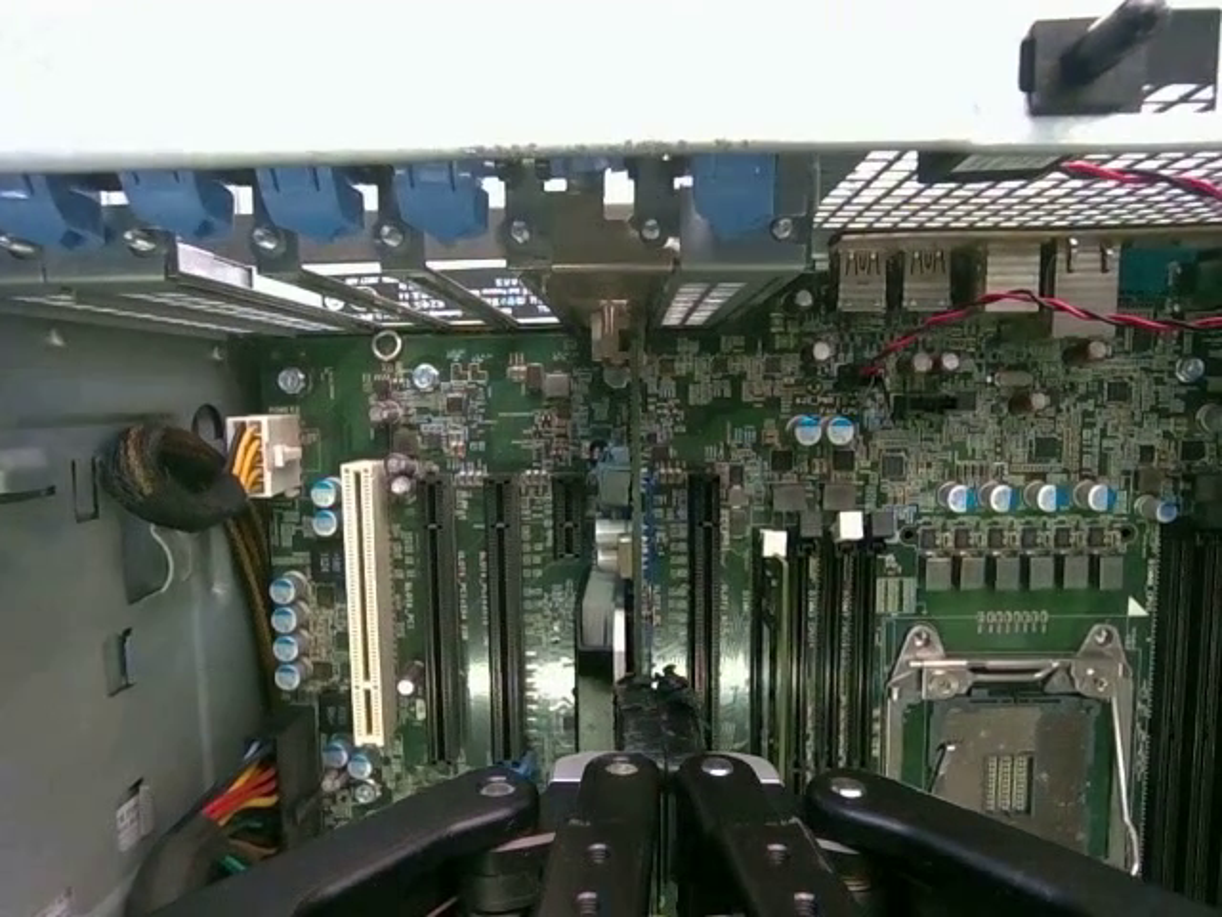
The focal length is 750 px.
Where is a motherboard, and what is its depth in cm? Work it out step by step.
Position in the image: (888, 562)
Edge pixels: (271, 533), (1165, 583)
Apparent size = √((1165 - 271)² + (583 - 533)²) = 895 px
Real size ≈ 27.6 cm
Distance = focal length × real size / apparent size = 750 × 27.6 / 895 = 23.1 cm
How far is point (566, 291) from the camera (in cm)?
14.1
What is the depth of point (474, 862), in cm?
9.2
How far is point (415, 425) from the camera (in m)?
0.23
